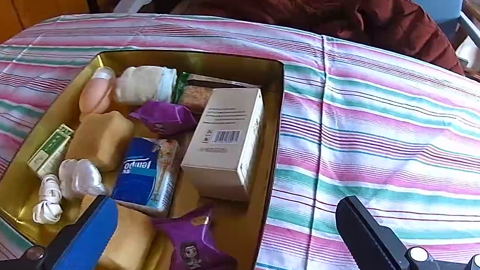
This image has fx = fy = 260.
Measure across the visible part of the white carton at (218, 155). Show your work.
True size ≈ 10.6 cm
Edges: (212, 197), (230, 88)
Size in the image = √((230 - 212)² + (197 - 88)²) = 110 px
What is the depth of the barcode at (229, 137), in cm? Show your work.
True size ≈ 2.2 cm
Edges: (213, 137), (239, 137)
Size in the image = 239 - 213 = 26 px
Distance = focal length × true size / size in the image = 260 × 2.2 / 26 = 22.0 cm
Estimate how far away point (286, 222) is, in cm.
22.2
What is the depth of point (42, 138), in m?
0.262
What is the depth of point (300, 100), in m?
0.329
